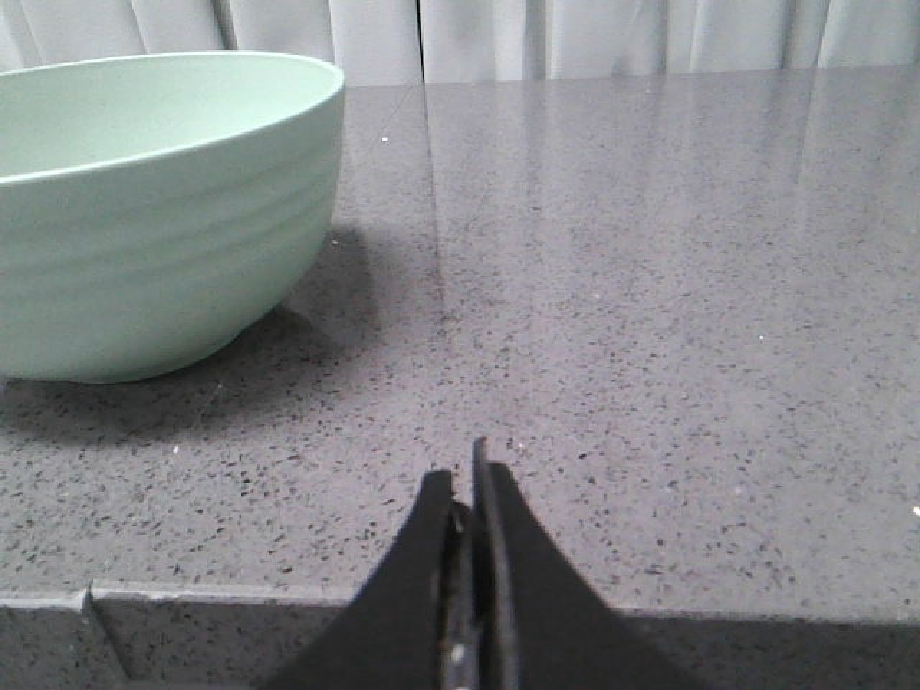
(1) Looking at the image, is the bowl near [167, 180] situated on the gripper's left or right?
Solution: left
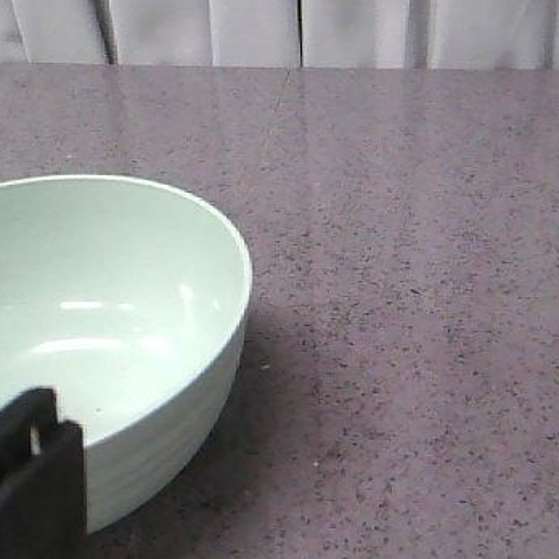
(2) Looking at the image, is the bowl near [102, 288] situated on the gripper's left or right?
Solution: left
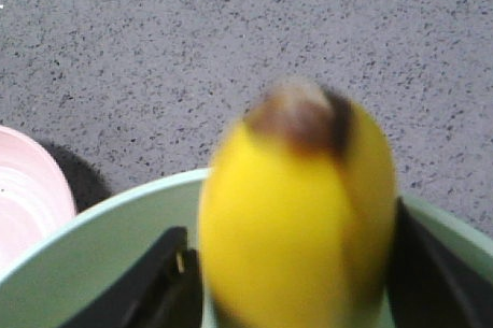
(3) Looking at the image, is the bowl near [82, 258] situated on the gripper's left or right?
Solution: left
